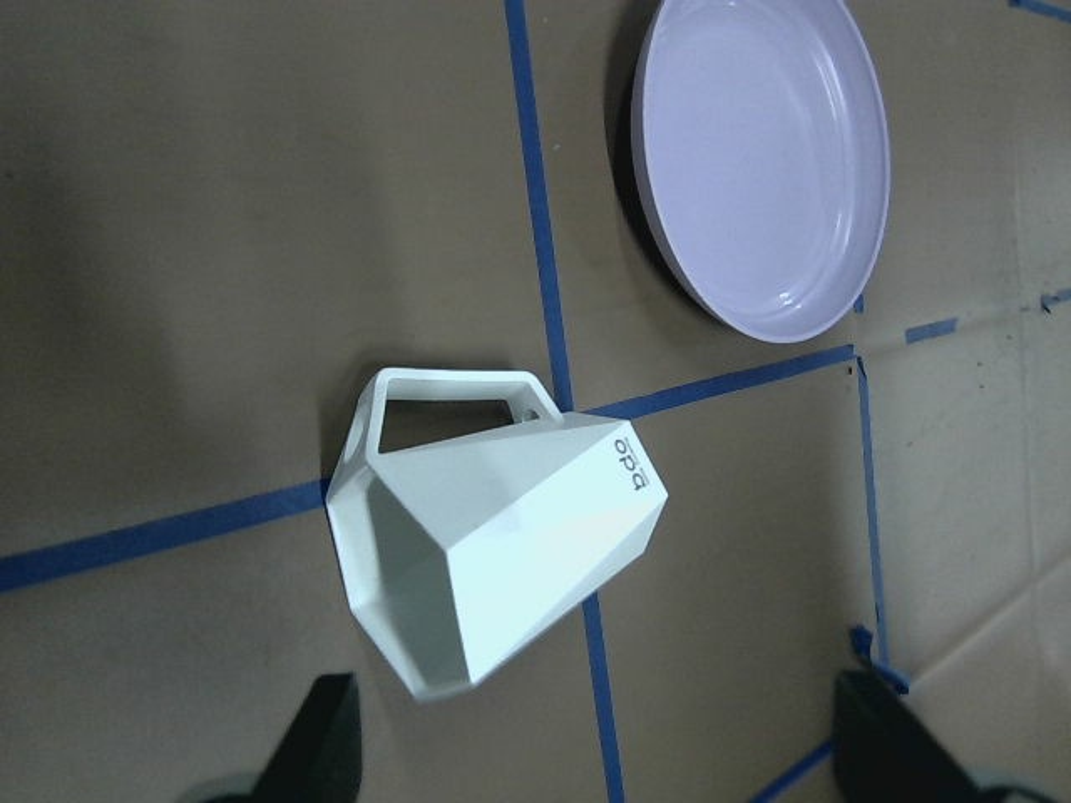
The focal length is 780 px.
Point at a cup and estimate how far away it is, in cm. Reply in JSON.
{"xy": [501, 544], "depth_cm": 24.1}
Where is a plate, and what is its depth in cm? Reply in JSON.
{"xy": [772, 158], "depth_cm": 41.8}
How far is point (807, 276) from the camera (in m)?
0.433
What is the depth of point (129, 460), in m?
0.241
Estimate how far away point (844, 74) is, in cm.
43.7
